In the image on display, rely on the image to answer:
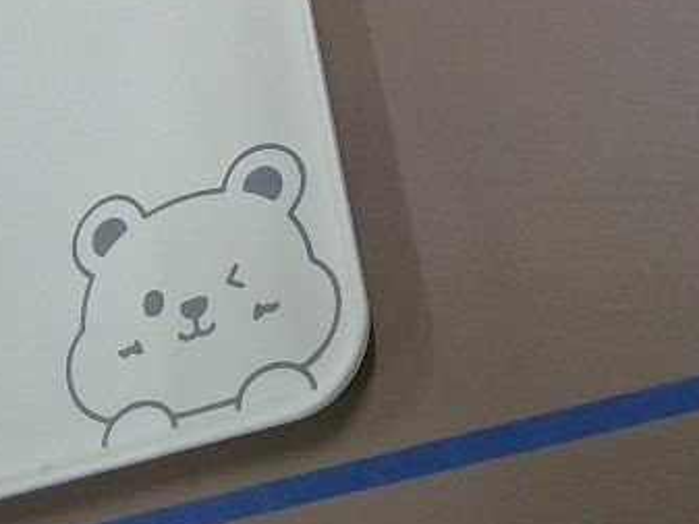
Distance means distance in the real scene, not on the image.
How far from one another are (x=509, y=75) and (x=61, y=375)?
0.21m

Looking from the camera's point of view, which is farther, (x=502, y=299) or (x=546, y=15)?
(x=546, y=15)

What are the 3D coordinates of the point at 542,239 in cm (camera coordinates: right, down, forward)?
(6.7, -0.8, 33.0)

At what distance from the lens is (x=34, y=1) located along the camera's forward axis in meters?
0.45

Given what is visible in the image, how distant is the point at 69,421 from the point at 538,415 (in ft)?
0.59

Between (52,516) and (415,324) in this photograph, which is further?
(52,516)

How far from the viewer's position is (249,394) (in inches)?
13.84

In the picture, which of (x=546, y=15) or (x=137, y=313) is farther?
(x=137, y=313)

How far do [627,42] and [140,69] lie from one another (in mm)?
207

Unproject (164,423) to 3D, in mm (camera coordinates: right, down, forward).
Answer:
(-68, 59, 362)

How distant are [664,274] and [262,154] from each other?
0.526ft

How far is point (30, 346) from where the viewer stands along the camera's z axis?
15.54 inches

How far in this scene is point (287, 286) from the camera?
0.36 metres

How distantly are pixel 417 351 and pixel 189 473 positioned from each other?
3.73 inches

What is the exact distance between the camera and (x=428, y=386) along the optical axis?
331mm

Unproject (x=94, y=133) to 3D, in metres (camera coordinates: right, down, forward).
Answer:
(-0.110, -0.056, 0.414)

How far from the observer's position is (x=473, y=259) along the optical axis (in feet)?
1.10

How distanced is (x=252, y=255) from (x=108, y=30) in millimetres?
138

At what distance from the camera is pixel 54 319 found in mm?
394

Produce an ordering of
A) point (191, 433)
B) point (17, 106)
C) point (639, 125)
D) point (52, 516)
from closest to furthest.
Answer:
point (639, 125)
point (191, 433)
point (52, 516)
point (17, 106)

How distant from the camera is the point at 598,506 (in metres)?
0.30

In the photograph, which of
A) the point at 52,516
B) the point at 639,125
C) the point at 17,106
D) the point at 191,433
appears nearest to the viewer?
the point at 639,125

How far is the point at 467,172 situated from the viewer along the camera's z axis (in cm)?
34.6
